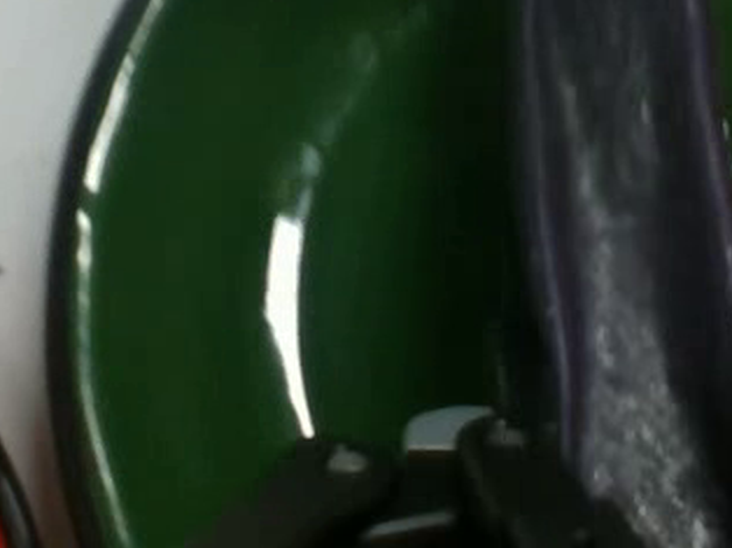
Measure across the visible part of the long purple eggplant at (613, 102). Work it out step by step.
True size ≈ 2.4 cm
Edges: (518, 112), (713, 92)
Apparent size = sqrt((713 - 518)^2 + (112 - 92)^2) = 196 px
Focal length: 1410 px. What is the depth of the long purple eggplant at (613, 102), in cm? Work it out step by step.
Distance from the camera = focal length * true size / apparent size = 1410 * 2.4 / 196 = 17.3 cm
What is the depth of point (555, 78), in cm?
17.9
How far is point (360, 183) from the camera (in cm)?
24.2
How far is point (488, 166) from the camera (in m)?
0.244
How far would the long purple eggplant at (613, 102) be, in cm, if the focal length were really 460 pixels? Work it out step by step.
Distance from the camera = focal length * true size / apparent size = 460 * 2.4 / 196 = 5.6 cm
